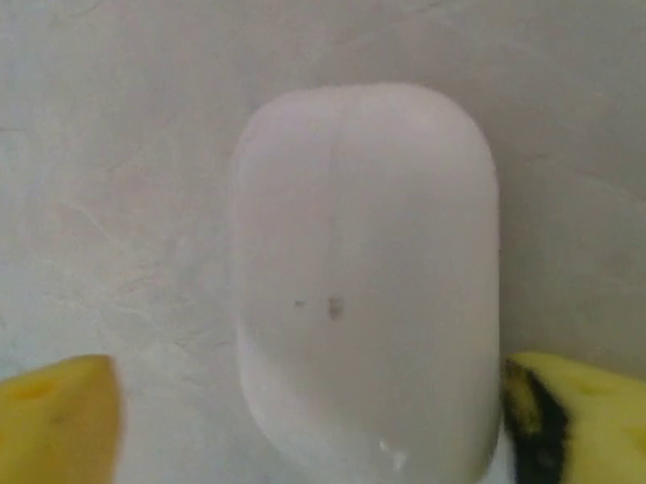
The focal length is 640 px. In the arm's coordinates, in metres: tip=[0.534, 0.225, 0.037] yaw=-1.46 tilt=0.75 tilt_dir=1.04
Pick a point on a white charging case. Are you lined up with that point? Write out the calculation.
White charging case: pixel (366, 292)
Spot straight below the gripper: (312, 387)
Offset right in the image ~ 0.008 m
Offset up in the image ~ 0.015 m
Image right, in the arm's axes = (cos(yaw), sin(yaw)) = (cos(-1.46), sin(-1.46)) = (0.111, -0.994)
Image up, in the arm's axes = (-sin(yaw), cos(yaw)) = (0.994, 0.111)
Move = offset right * image right + offset up * image up = 0.008 * (0.111, -0.994) + 0.015 * (0.994, 0.111) = (0.016, -0.006) m
Target = tip + move = (0.534, 0.225) + (0.016, -0.006) = (0.550, 0.219) m
Length of the move = sqrt(0.016**2 + (-0.006)**2) = 0.017 m
Lined up (within 0.02 m)? 0.017 < 0.02, so yes
